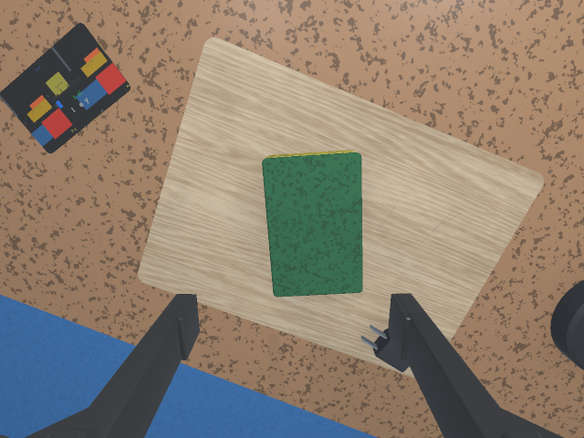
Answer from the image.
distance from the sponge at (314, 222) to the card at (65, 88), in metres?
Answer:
0.209 metres
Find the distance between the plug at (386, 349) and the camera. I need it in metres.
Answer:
0.276 metres
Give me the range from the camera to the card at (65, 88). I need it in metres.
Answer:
0.243 metres
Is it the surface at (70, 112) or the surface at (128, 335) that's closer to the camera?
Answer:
The surface at (70, 112)
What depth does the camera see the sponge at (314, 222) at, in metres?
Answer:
0.230 metres
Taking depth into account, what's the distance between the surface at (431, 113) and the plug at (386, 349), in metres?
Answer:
0.193 metres
